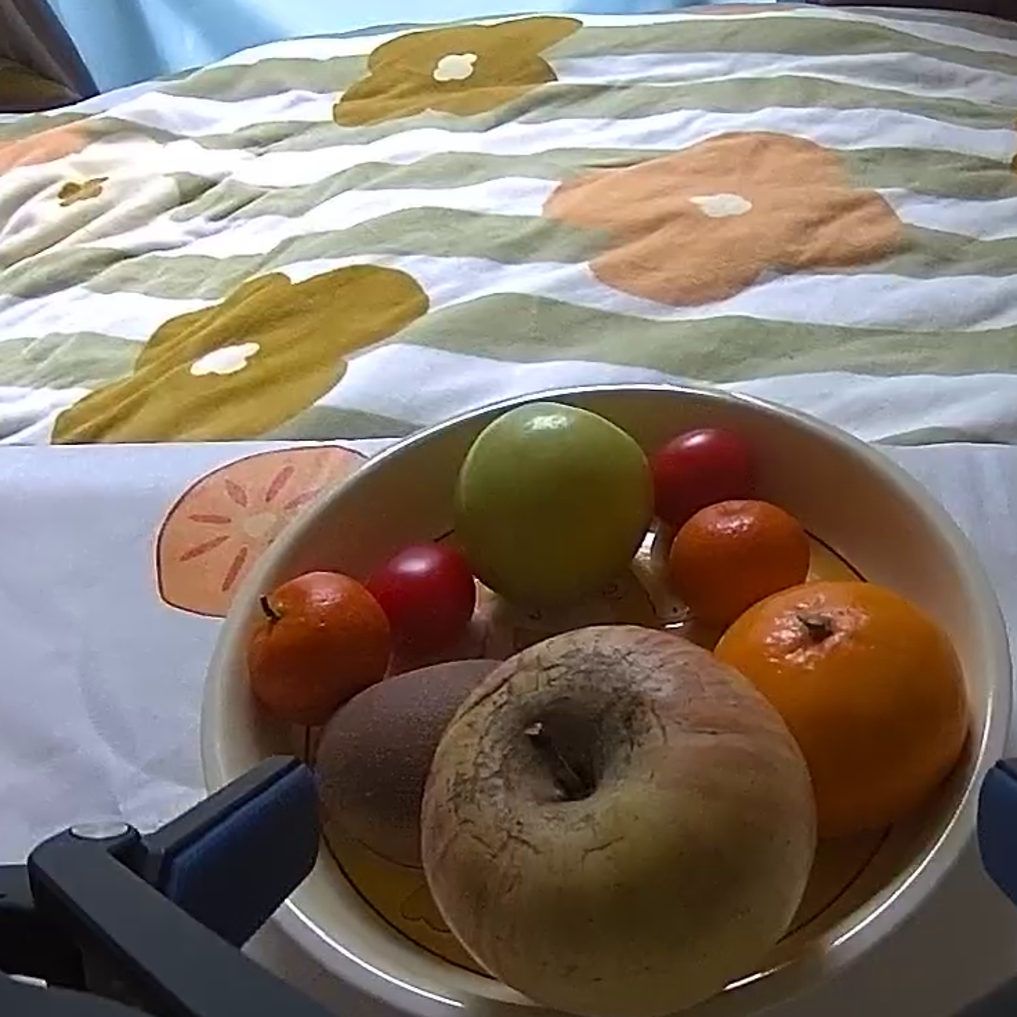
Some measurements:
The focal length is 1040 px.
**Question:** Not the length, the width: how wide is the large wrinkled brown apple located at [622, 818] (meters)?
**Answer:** About 0.070 metres

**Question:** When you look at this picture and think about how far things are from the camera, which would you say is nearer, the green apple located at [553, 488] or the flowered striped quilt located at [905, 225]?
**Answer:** The green apple

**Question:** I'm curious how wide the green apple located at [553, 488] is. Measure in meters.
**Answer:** About 0.053 metres

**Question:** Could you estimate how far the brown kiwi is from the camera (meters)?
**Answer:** About 0.226 metres

